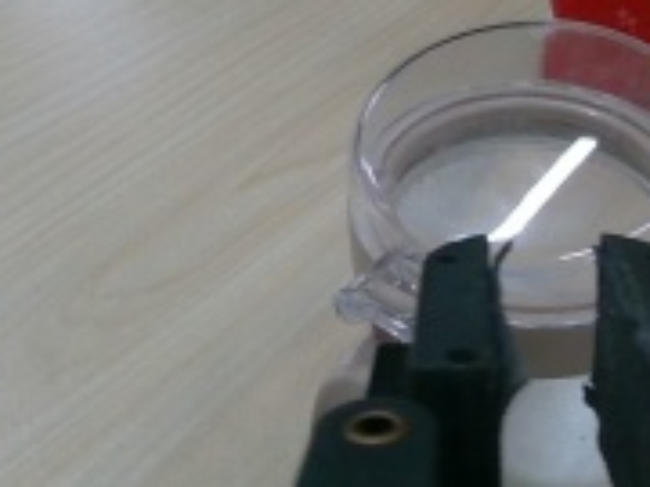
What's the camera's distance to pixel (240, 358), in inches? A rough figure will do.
The camera is 10 in from pixel (240, 358).
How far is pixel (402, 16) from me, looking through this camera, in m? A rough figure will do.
About 0.41 m.
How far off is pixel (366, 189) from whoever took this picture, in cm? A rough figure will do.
Roughly 16 cm from the viewpoint.
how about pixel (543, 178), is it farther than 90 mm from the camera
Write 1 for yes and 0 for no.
1
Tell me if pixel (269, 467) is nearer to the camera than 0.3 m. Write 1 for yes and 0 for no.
1
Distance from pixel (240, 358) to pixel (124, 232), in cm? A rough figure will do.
Estimated: 8 cm.
